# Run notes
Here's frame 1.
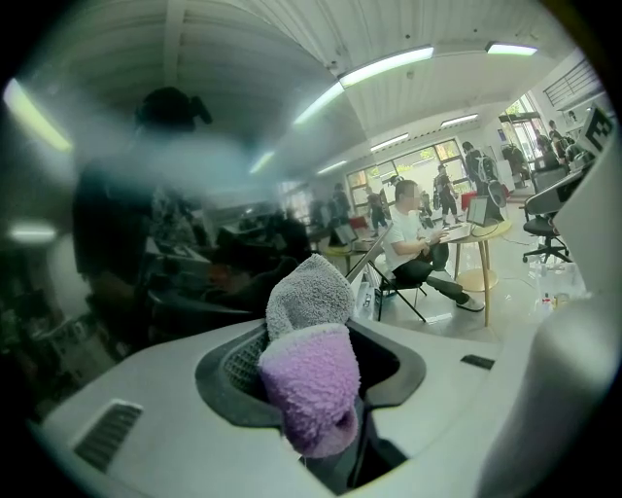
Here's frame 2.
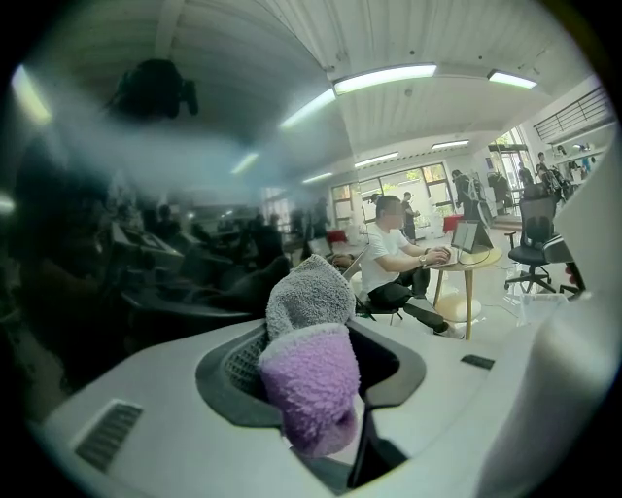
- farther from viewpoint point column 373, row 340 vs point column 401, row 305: point column 401, row 305
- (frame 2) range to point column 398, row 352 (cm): 6
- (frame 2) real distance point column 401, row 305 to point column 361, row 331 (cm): 119
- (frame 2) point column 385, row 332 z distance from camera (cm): 8
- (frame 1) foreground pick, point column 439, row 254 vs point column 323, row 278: point column 323, row 278
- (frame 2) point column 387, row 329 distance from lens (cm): 8
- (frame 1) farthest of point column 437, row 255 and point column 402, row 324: point column 402, row 324
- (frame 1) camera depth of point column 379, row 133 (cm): 302
